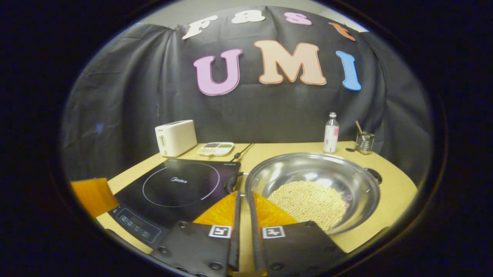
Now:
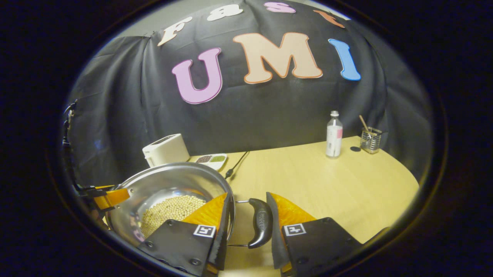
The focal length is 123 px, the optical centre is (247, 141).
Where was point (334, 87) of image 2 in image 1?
[335, 95]
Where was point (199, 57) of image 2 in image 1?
[222, 54]
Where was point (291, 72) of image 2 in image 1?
[299, 78]
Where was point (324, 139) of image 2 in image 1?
[322, 138]
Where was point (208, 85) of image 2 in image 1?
[226, 80]
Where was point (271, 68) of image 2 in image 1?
[283, 72]
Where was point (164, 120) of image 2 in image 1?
[177, 107]
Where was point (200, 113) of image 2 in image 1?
[213, 104]
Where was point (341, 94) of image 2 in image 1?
[341, 101]
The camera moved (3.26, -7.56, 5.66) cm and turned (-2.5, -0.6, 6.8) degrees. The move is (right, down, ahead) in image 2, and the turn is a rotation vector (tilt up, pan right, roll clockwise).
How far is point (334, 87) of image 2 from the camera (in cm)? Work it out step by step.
Same point in image 1: (335, 95)
Lens distortion: too large to triangulate
Estimated depth ≈ 42.8 cm
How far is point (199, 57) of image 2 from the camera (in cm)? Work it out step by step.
Same point in image 1: (222, 54)
Lens distortion: too large to triangulate
Estimated depth ≈ 43.2 cm
